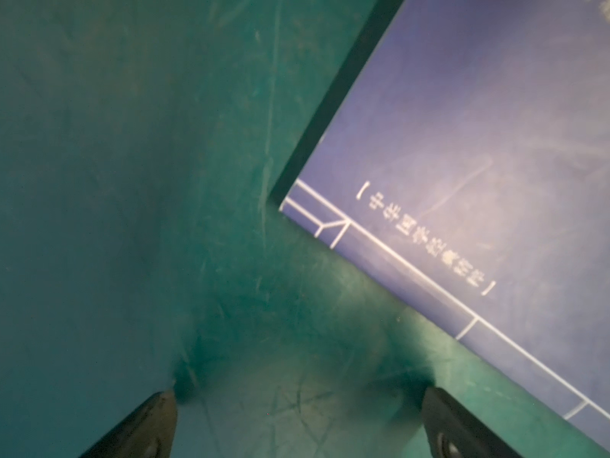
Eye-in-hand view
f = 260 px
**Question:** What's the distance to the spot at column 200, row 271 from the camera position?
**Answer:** Roughly 0.085 meters.

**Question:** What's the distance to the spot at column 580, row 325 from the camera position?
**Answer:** Roughly 0.084 meters.

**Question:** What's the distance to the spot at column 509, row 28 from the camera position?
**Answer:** Roughly 0.066 meters.

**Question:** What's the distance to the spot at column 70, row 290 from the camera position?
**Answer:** Roughly 0.088 meters.

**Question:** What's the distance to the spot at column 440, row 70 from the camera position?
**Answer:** Roughly 0.068 meters.

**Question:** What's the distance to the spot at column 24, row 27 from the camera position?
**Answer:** Roughly 0.071 meters.

